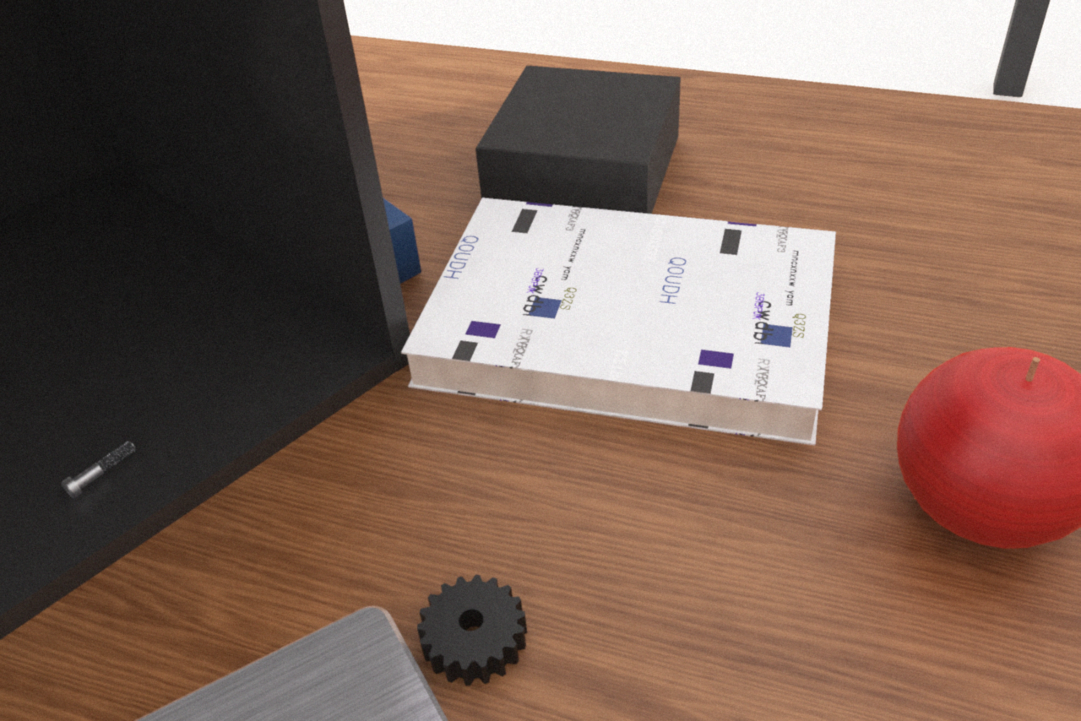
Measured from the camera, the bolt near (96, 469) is 44.7 centimetres away.
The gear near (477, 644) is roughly 4.1 centimetres across.
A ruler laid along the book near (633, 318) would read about 19.7 centimetres.
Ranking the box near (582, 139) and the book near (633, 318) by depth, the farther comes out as the box.
